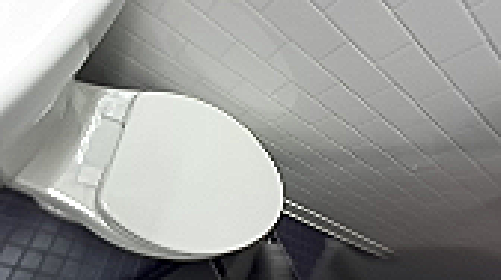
What does the lid @ [192, 195] measure across? Report lengths in cm.
approximately 42.2 centimetres
